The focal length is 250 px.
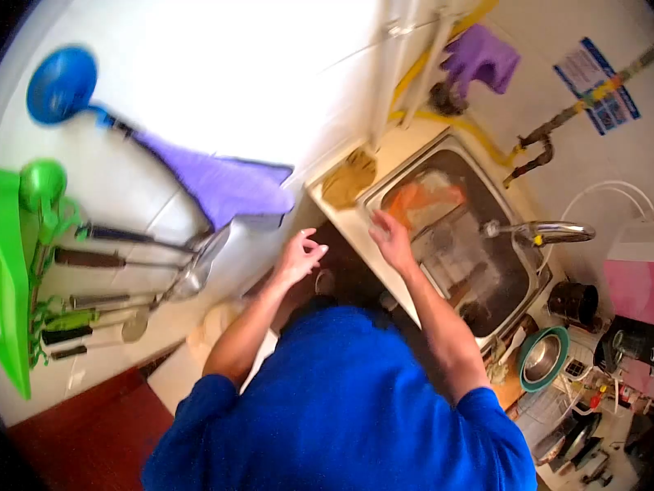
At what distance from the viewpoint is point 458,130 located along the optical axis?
2.170ft

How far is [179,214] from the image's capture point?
1.217 ft

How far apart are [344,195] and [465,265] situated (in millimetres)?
557

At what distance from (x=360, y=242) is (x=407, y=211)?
27.1 centimetres

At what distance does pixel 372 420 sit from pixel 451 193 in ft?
2.816

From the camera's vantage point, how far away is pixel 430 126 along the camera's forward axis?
0.683m

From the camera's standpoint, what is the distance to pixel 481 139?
64.6 centimetres

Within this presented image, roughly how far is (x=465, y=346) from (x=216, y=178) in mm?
460

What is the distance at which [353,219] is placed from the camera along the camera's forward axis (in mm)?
717

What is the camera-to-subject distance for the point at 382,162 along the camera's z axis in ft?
2.306

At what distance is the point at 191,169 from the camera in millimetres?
220

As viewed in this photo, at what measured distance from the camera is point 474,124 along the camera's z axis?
2.066 feet

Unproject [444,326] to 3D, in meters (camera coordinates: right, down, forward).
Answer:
(0.211, 0.149, 0.404)

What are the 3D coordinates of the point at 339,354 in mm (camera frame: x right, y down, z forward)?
(17, 164, 352)

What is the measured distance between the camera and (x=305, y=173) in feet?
2.046

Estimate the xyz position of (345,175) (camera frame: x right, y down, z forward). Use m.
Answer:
(0.052, -0.199, 0.699)
